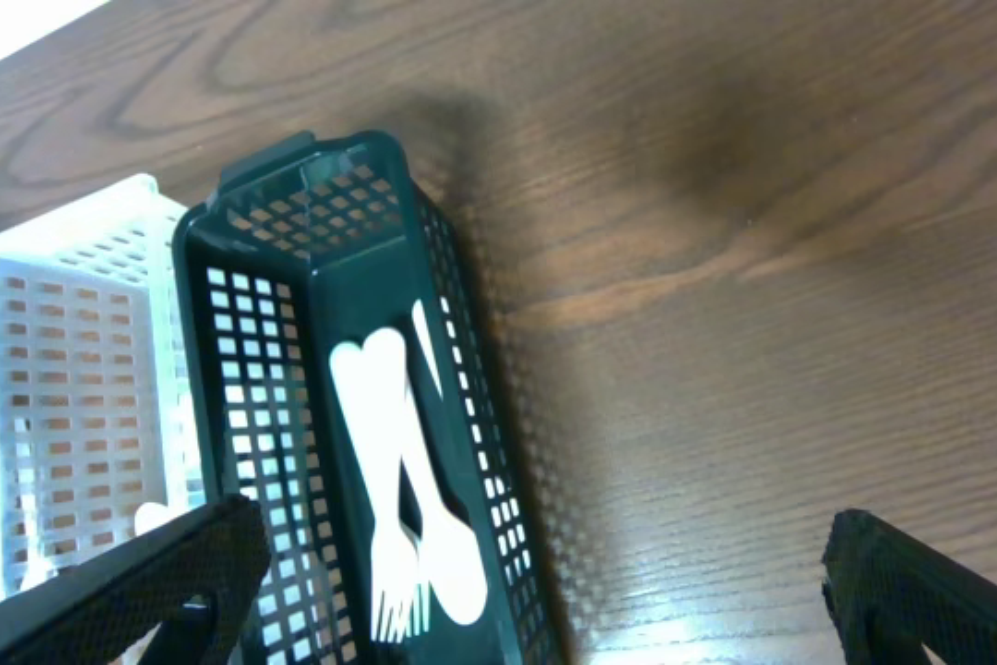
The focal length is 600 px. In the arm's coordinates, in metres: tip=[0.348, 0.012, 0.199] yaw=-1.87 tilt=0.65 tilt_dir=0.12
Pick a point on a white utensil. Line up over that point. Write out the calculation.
White utensil: at (368, 368)
Where the gripper would land: (668, 466)
Gap right in the picture ≈ -0.157 m
Gap up in the picture ≈ 0.050 m
Picture right, in the arm's axes = (cos(yaw), sin(yaw)) = (cos(-1.87), sin(-1.87)) = (-0.295, -0.956)
Picture up, in the arm's axes = (-sin(yaw), cos(yaw)) = (0.956, -0.295)
Move = gap right × picture right + gap up × picture up = -0.157 × (-0.295, -0.956) + 0.050 × (0.956, -0.295) = (0.094, 0.135) m
Goal = tip + move = (0.348, 0.012) + (0.094, 0.135) = (0.442, 0.147) m
Length of the move = √(0.094² + 0.135²) = 0.165 m
Lined up already (within 0.02 m)? 0.165 ≥ 0.02, so no
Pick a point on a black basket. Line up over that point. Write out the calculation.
Black basket: at (314, 248)
Where the gripper would land: (668, 466)
Gap right in the picture ≈ -0.187 m
Gap up in the picture ≈ 0.116 m
Picture right, in the arm's axes = (cos(yaw), sin(yaw)) = (cos(-1.87), sin(-1.87)) = (-0.295, -0.956)
Picture up, in the arm's axes = (-sin(yaw), cos(yaw)) = (0.956, -0.295)
Move = gap right × picture right + gap up × picture up = -0.187 × (-0.295, -0.956) + 0.116 × (0.956, -0.295) = (0.166, 0.145) m
Goal = tip + move = (0.348, 0.012) + (0.166, 0.145) = (0.514, 0.157) m
Length of the move = √(0.166² + 0.145²) = 0.220 m
Lined up already (within 0.02 m)? 0.220 ≥ 0.02, so no
